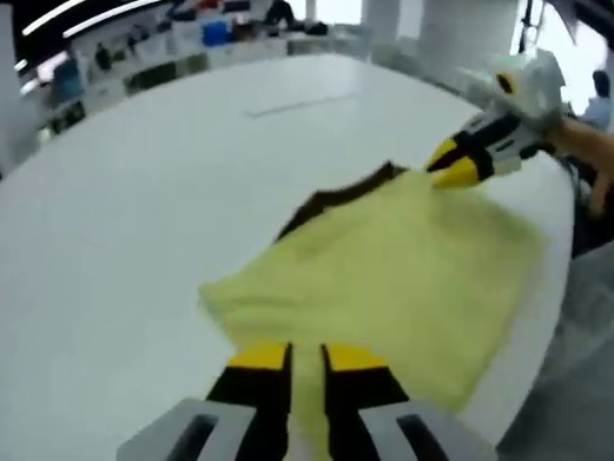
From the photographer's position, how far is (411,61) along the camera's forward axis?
8.680ft

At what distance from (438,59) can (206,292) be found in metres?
4.930

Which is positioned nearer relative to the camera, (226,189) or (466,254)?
(466,254)

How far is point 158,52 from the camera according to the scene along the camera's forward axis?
1.445m

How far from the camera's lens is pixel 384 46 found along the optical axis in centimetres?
267.6

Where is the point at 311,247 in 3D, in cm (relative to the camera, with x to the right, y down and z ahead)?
(0.4, 1.4, 21.6)

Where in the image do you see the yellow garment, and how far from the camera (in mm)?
[389,274], 204 mm

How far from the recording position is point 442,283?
0.197m

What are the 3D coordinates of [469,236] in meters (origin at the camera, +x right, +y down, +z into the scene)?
(0.182, 0.005, 0.238)

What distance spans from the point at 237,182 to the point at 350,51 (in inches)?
102.84

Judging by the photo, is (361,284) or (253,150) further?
(253,150)

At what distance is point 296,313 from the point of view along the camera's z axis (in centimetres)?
17.8

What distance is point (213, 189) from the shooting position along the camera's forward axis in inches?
11.30

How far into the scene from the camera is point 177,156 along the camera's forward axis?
343mm

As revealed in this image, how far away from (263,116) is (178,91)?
0.420 meters

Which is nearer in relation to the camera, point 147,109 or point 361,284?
point 361,284

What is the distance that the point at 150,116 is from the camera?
1.597 ft

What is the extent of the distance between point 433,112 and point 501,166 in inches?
16.86
